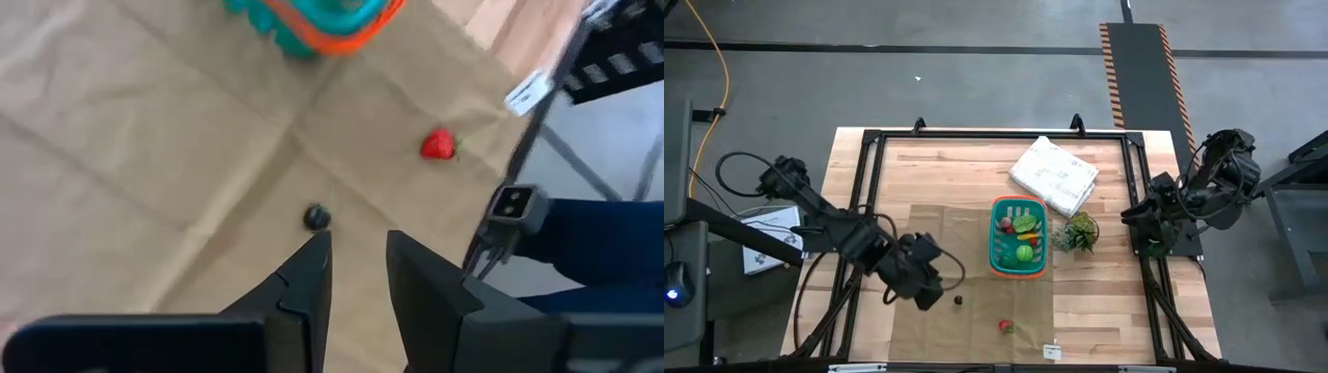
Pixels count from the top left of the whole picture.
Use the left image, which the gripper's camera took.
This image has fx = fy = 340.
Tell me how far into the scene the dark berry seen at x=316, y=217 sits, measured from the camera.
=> It's 11.7 in away.
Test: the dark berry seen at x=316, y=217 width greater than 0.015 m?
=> Yes.
